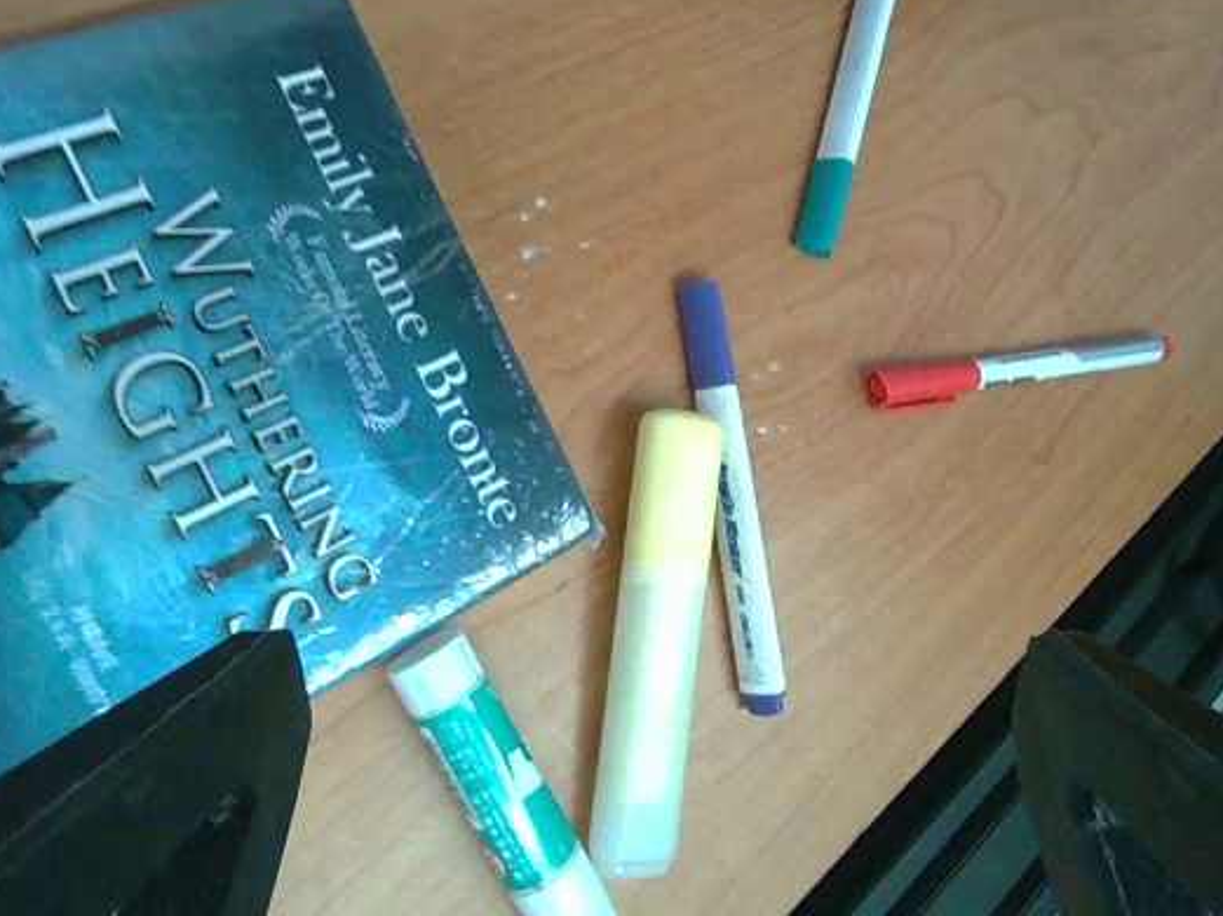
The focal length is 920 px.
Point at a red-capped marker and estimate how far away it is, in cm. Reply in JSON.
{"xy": [907, 386], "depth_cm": 28.7}
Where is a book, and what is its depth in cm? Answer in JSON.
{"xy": [224, 398], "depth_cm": 19.2}
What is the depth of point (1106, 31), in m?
0.367
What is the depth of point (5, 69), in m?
0.183
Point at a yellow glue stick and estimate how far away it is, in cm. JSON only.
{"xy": [677, 463], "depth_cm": 24.1}
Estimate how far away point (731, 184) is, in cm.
28.0
